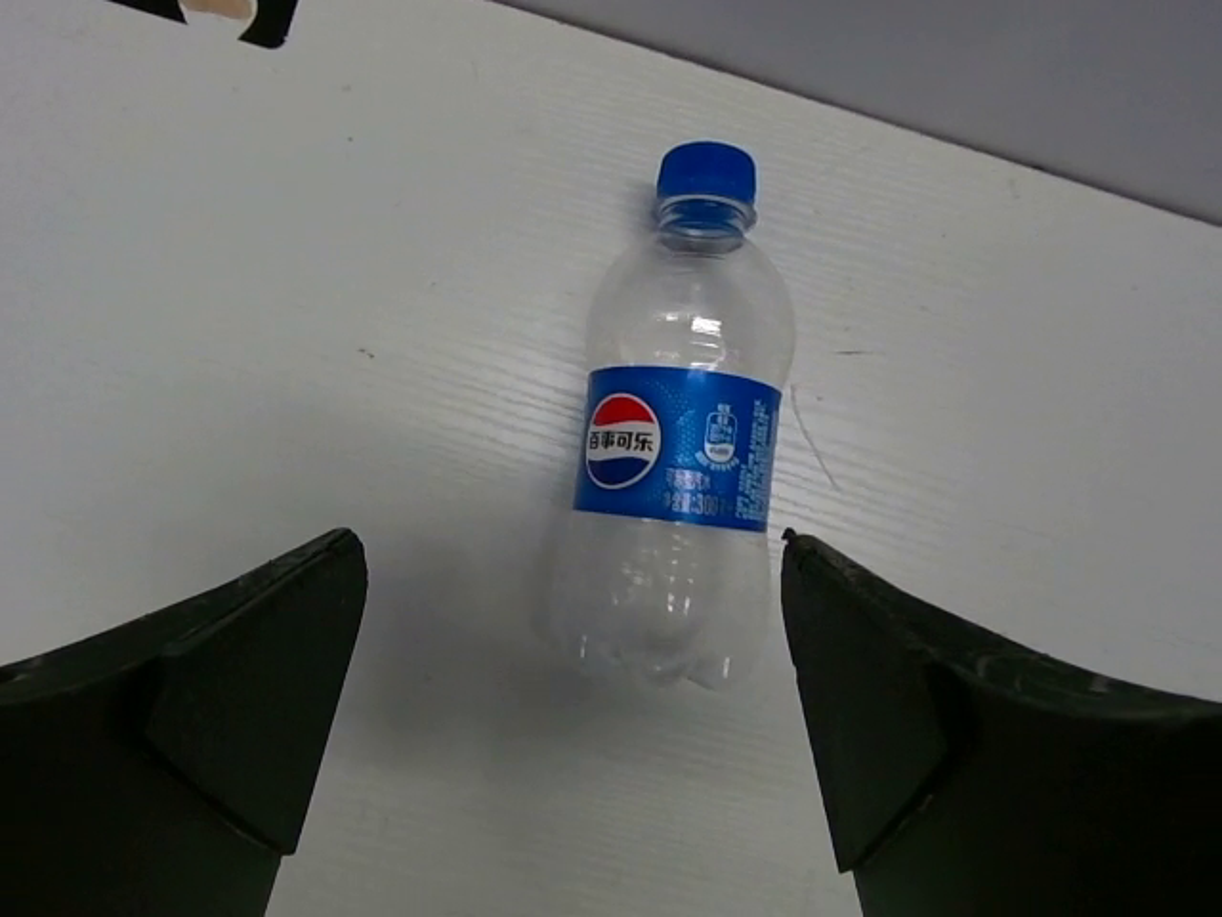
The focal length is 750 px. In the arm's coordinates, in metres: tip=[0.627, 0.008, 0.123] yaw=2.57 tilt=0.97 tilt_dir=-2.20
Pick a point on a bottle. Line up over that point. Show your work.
Bottle: at (659, 600)
Spot straight below the gripper: (561, 542)
Error right in the picture ~ 0.025 m
Error up in the picture ~ -0.015 m
Picture right, in the arm's axes = (cos(yaw), sin(yaw)) = (cos(2.57), sin(2.57)) = (-0.841, 0.541)
Picture up, in the arm's axes = (-sin(yaw), cos(yaw)) = (-0.541, -0.841)
Move = error right * picture right + error up * picture up = 0.025 * (-0.841, 0.541) + (-0.015) * (-0.541, -0.841) = (-0.013, 0.026) m
New position = tip + move = (0.627, 0.008) + (-0.013, 0.026) = (0.614, 0.034) m
Length of the move = sqrt((-0.013)**2 + 0.026**2) = 0.029 m
Lined up to begin with (within 0.02 m)? 0.029 >= 0.02, so no
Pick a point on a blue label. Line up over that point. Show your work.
Blue label: at (680, 440)
Spot straight below the gripper: (561, 542)
Error right in the picture ~ 0.030 m
Error up in the picture ~ 0.027 m
Picture right, in the arm's axes = (cos(yaw), sin(yaw)) = (cos(2.57), sin(2.57)) = (-0.841, 0.541)
Picture up, in the arm's axes = (-sin(yaw), cos(yaw)) = (-0.541, -0.841)
Move = error right * picture right + error up * picture up = 0.030 * (-0.841, 0.541) + 0.027 * (-0.541, -0.841) = (-0.040, -0.006) m
New position = tip + move = (0.627, 0.008) + (-0.040, -0.006) = (0.587, 0.002) m
Length of the move = sqrt((-0.040)**2 + (-0.006)**2) = 0.040 m
Lined up to begin with (within 0.02 m)? 0.040 >= 0.02, so no
